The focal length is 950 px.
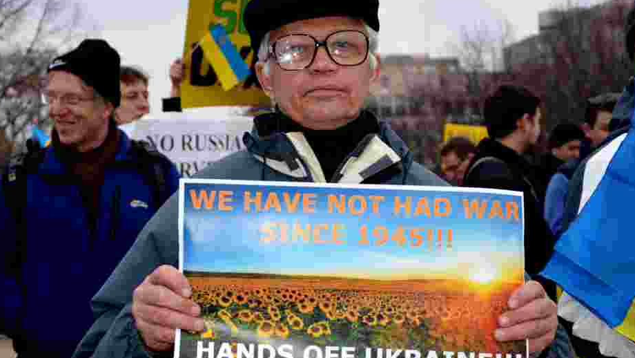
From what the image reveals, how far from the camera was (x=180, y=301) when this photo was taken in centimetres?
211

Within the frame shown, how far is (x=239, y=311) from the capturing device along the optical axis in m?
2.13

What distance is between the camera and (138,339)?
2255 mm

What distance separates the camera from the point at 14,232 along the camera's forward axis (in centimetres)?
455

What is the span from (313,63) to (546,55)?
35.6 m

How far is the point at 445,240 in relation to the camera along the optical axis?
2161 mm

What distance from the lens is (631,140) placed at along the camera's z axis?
2.54m

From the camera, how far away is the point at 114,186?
471 cm

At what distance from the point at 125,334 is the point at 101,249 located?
233cm

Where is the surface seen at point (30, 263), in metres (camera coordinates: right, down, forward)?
(-1.37, 0.40, 4.54)

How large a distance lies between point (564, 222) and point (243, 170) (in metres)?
1.18

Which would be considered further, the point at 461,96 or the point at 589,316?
the point at 461,96

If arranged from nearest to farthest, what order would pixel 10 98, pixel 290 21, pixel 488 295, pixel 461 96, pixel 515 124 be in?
1. pixel 488 295
2. pixel 290 21
3. pixel 515 124
4. pixel 10 98
5. pixel 461 96

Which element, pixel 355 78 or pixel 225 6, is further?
pixel 225 6

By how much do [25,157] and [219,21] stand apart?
2.30 meters

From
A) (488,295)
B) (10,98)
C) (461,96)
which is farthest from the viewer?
(461,96)

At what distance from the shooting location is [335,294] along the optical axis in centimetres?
213

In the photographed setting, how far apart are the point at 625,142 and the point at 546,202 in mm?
4487

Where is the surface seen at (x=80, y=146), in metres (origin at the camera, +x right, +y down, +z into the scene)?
(-1.21, -0.16, 4.87)

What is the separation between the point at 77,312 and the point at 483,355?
278cm

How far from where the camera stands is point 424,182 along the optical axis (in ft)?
8.60

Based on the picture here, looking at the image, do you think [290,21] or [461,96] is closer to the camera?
[290,21]

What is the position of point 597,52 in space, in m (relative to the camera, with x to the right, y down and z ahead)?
(9.38, -4.25, 31.91)
